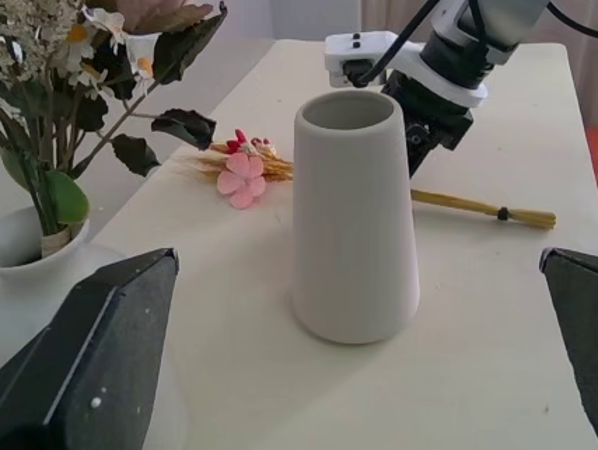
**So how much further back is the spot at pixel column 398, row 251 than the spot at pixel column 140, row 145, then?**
88 millimetres, approximately.

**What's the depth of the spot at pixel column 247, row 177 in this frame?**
468 millimetres from the camera.

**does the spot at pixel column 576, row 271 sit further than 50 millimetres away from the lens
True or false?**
True

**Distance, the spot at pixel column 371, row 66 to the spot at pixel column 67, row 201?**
approx 243 millimetres

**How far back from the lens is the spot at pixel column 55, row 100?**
About 193 millimetres from the camera.

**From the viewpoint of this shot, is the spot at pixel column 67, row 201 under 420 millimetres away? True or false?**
True

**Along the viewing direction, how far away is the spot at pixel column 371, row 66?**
Around 386 millimetres.

